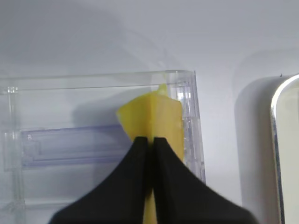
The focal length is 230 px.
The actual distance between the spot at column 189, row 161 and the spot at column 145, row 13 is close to 14.0 cm.
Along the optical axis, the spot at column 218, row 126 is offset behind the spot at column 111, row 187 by 13.2 cm.
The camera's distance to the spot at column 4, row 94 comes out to 22.7 cm.
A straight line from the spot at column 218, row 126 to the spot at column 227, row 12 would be 10.1 cm long.
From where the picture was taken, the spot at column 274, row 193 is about 19.7 cm away.
